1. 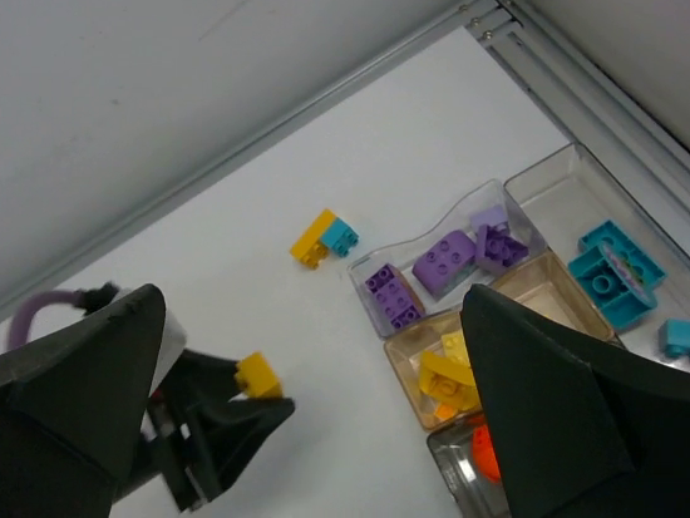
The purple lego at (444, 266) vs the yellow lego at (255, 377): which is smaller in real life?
the yellow lego
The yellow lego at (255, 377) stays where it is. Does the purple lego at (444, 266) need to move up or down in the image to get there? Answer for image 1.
down
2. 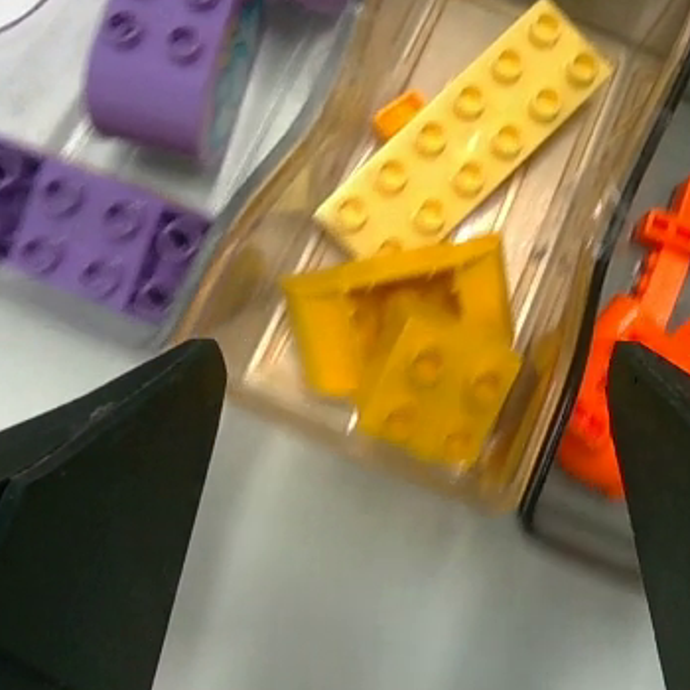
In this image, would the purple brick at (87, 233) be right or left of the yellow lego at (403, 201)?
left
